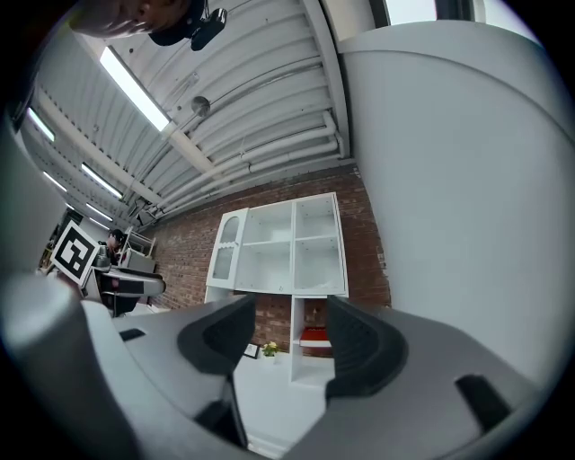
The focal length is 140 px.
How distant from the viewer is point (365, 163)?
1064 millimetres

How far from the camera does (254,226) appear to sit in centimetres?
118.5

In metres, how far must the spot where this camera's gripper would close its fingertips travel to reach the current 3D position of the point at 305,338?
0.650

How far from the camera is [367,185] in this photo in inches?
44.29

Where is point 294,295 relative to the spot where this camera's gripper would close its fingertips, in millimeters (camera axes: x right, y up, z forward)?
(37, -302, 602)

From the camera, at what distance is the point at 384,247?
0.885 meters

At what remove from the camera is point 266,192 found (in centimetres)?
164.7

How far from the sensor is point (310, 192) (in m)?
1.392

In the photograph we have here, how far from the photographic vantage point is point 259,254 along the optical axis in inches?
46.16

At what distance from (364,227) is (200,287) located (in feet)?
6.027

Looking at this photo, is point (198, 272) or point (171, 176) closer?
point (198, 272)

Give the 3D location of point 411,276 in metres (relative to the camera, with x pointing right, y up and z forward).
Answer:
(0.610, -0.227, 0.524)

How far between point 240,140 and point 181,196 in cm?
149.6

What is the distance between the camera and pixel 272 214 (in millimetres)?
1162

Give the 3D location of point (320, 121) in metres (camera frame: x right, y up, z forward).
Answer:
(0.352, 1.225, 1.263)

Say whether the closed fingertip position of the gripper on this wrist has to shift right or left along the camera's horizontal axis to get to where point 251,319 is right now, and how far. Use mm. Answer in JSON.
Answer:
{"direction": "left", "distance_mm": 20}

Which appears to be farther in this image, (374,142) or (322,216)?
(322,216)

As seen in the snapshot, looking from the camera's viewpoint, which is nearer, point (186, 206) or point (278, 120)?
point (278, 120)

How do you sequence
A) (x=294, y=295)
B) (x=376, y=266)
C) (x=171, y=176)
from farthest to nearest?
(x=171, y=176)
(x=376, y=266)
(x=294, y=295)

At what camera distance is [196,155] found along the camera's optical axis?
158.8cm

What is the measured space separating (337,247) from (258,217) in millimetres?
730

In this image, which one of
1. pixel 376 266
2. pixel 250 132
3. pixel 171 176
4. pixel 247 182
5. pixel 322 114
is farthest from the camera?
pixel 171 176

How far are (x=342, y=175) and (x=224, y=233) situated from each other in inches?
51.65

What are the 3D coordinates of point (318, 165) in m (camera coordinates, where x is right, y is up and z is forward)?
(0.354, 0.778, 1.513)

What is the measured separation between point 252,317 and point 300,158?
1581mm

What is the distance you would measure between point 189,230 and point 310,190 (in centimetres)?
205.8

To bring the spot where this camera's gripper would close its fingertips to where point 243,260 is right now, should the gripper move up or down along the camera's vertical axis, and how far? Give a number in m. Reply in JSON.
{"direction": "down", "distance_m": 0.173}
